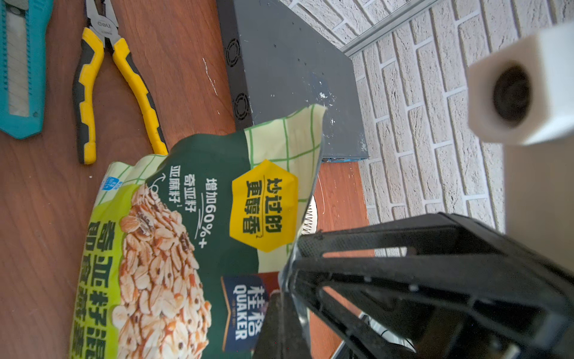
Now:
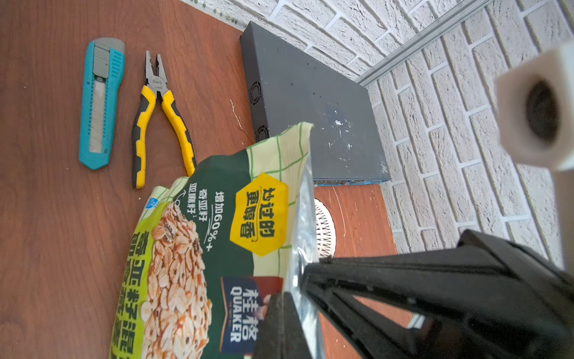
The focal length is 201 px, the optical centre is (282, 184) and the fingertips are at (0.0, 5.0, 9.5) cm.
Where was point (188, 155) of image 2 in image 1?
[152, 124]
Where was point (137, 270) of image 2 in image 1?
[103, 269]
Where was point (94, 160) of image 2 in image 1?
[19, 126]
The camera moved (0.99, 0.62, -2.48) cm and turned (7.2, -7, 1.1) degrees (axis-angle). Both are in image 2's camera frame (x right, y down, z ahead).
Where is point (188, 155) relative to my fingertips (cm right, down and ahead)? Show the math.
Match in image 1: (152, 124)
Lens distortion: small
Without the rotation = (152, 124) rotated by (-7.2, 7, -1.1) degrees = (187, 156)
Shift in x = 187 - 188 = -1 px, too small to triangulate
Depth: about 27.5 cm
Right of the camera: about -12.9 cm
Down from the camera: about -3.8 cm
From the fingertips = (right, down, depth) - fingertips = (-12.9, -3.8, 27.5) - (0.0, 5.0, 9.5) = (-12.9, -8.8, 18.0) cm
Between the fingers? no
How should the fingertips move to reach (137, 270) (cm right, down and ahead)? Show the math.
Match in image 1: (103, 269)
Lens distortion: small
Without the rotation = (103, 269) rotated by (-7.2, 7, -1.1) degrees = (136, 294)
Shift in y = 294 - 270 = 24 px
Pixels from centre = 294 - 184 = 110 px
Depth = (focal length * move down - pixels from centre * move ahead) / shift = (201 * 0.62 - 110 * (-2.48)) / 24 = (124.62 - (-272.8)) / 24 = 397.42 / 24 = 16.6 cm
Right of the camera: about -12.0 cm
Down from the camera: about 6.6 cm
From the fingertips = (right, down, depth) - fingertips = (-12.0, 6.6, 16.6) - (0.0, 5.0, 9.5) = (-12.0, 1.6, 7.1) cm
Between the fingers? no
